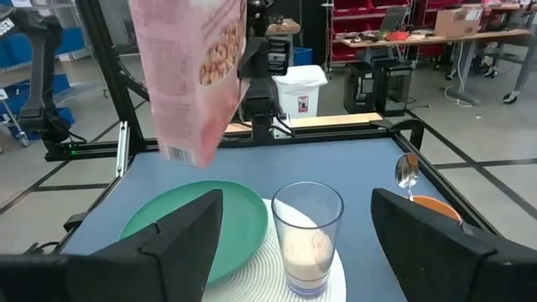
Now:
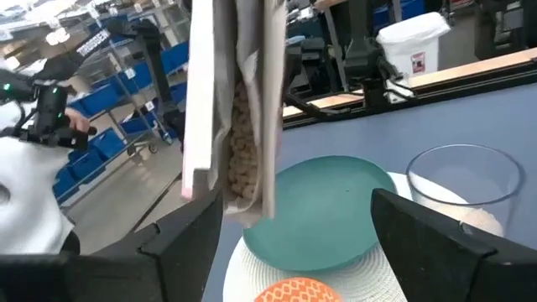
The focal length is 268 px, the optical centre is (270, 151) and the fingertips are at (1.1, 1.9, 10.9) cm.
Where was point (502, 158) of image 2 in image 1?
[334, 194]
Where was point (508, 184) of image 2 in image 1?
[335, 212]
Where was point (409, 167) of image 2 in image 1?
[275, 194]
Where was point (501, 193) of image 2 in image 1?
[331, 218]
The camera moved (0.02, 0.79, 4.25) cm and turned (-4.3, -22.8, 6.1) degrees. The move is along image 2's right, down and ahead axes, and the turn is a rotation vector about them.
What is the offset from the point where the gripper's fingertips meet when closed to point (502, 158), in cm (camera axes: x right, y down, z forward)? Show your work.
In image 1: (334, 194)
Lens distortion: small, but the point shifts too little to triangulate reliably
Depth: about 23.1 cm
Right of the camera: about 20.4 cm
Down from the camera: about 0.7 cm
Offset = (right, down, depth) - fingertips = (20.4, 0.7, 23.1) - (1.1, 1.9, 10.9) = (19.3, -1.2, 12.2) cm
Between the fingers? no
